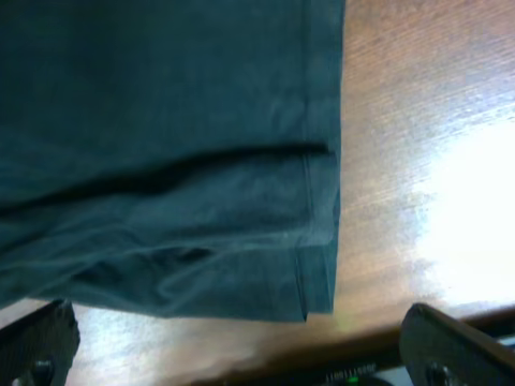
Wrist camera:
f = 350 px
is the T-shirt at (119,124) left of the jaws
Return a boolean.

True

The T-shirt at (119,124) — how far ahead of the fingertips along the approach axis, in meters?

0.197 m

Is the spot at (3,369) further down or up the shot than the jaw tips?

Down

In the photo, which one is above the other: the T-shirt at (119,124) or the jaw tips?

The T-shirt at (119,124)

